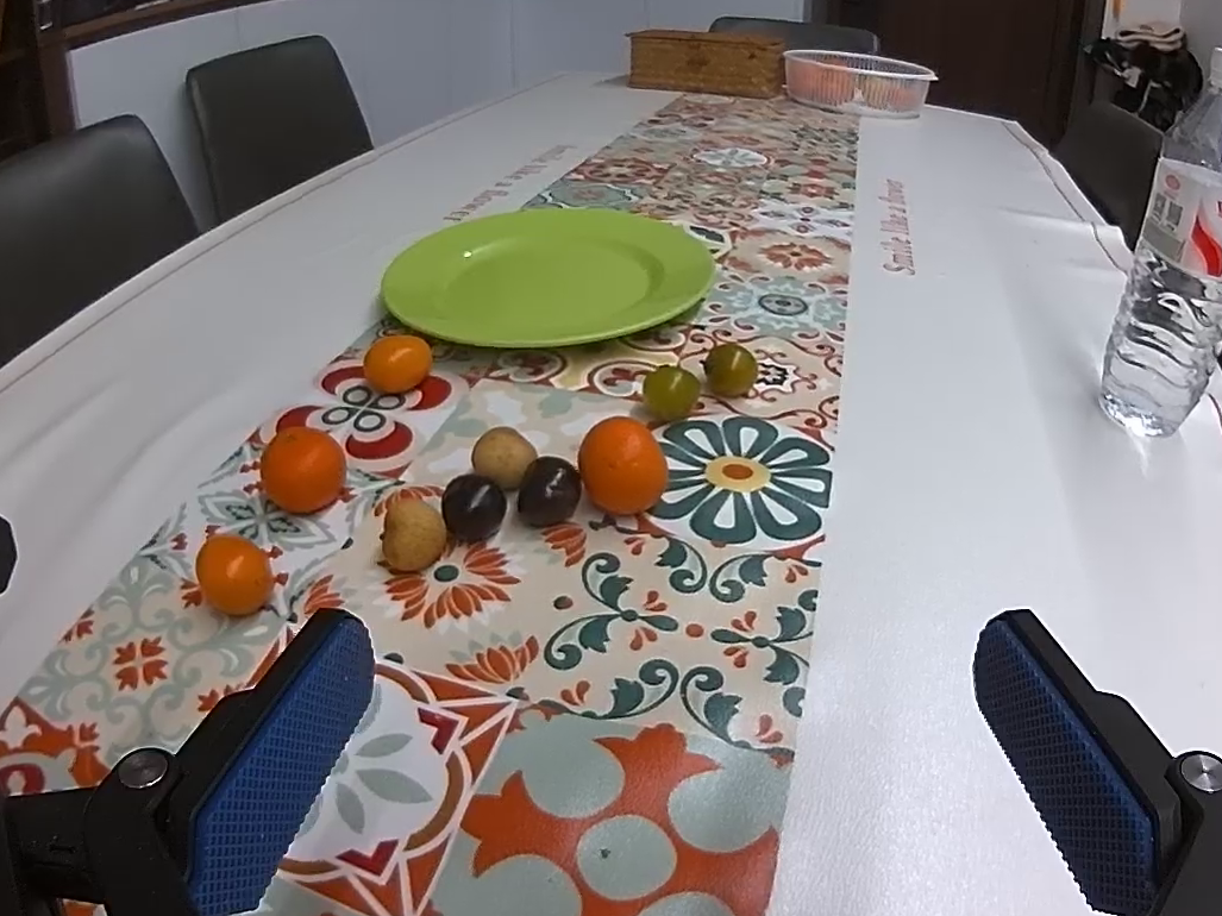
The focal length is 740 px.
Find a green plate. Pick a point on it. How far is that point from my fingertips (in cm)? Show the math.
Where the fingertips would meet: pixel (681, 596), depth ~ 12.9 cm
Green plate: pixel (534, 276), depth ~ 49.9 cm
Ahead = object depth - fingertip depth = 49.9 - 12.9 = 37.0 cm
Right of the fingertips ~ -9.8 cm
Down from the fingertips ~ -11.8 cm
Total distance = sqrt(ahead**2 + right**2 + down**2) = sqrt(37.0**2 + (-9.8)**2 + (-11.8)**2) = 40.1 cm
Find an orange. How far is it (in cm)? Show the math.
Location: (620, 464)
Opposite edges: (603, 420), (639, 510)
Apparent size = sqrt((639 - 603)**2 + (510 - 420)**2) = 97 px
Actual size ~ 4.0 cm
Depth = focal length * actual size / apparent size = 740 * 4.0 / 97 = 30.5 cm
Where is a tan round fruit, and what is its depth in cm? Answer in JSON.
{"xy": [415, 533], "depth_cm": 26.5}
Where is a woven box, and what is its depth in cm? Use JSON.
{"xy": [666, 61], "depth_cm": 116.5}
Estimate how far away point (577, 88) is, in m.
1.177
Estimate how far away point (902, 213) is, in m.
0.669
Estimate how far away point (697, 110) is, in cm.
103.2
